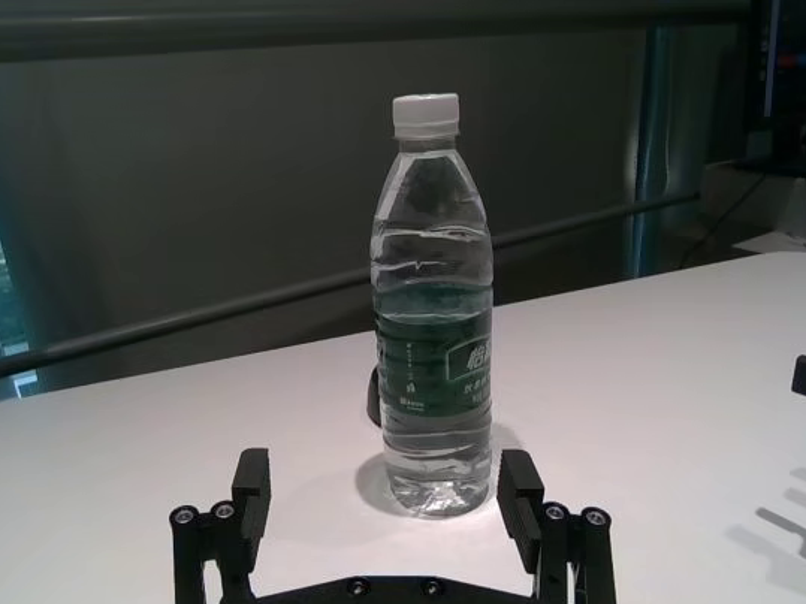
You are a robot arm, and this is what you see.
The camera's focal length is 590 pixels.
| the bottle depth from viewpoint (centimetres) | 28 |
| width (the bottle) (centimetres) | 6 |
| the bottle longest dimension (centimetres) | 22 |
